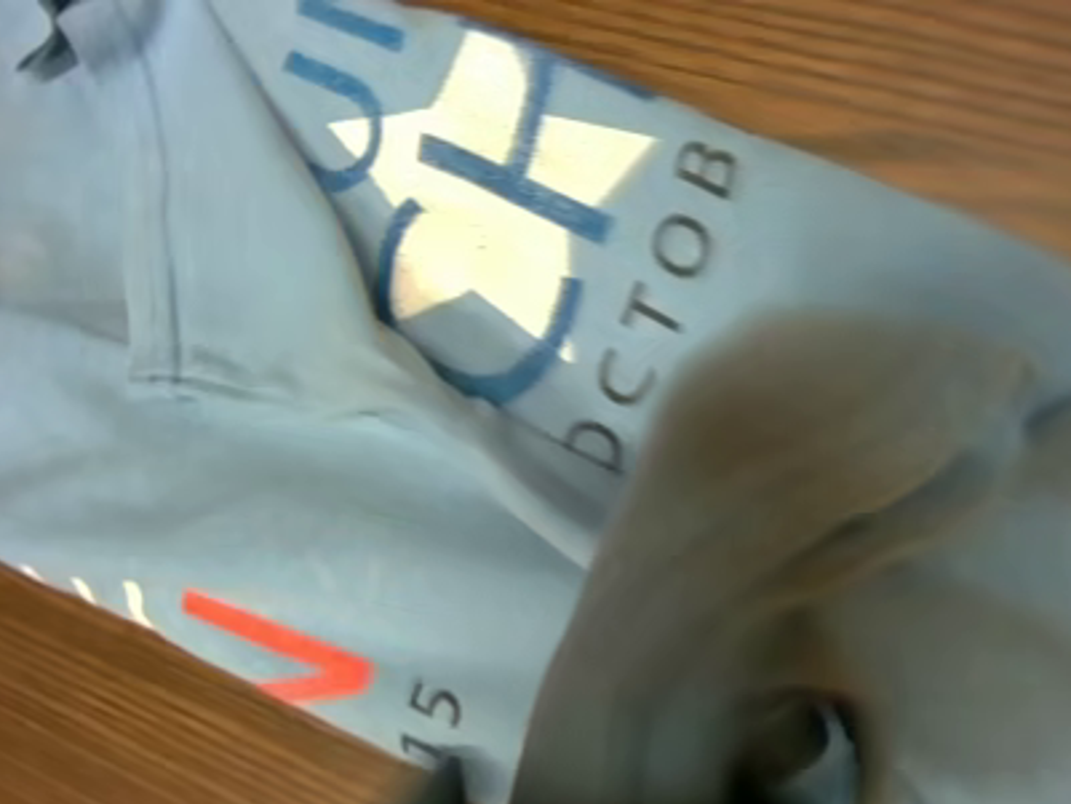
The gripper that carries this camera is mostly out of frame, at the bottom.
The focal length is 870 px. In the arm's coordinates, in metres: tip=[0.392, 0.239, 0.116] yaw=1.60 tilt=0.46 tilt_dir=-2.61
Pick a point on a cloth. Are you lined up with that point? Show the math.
Cloth: at (233, 308)
Going straight down, the gripper lands at: (697, 611)
Error right in the picture ≈ -0.123 m
Error up in the picture ≈ 0.075 m
Picture right, in the arm's axes = (cos(yaw), sin(yaw)) = (cos(1.60), sin(1.60)) = (-0.029, 1.000)
Picture up, in the arm's axes = (-sin(yaw), cos(yaw)) = (-1.000, -0.029)
Move = error right × picture right + error up × picture up = -0.123 × (-0.029, 1.000) + 0.075 × (-1.000, -0.029) = (-0.071, -0.125) m
New position = tip + move = (0.392, 0.239) + (-0.071, -0.125) = (0.321, 0.114) m
Distance to move = √((-0.071)² + (-0.125)²) = 0.144 m
Lined up (within 0.02 m)? 0.144 ≥ 0.02, so no
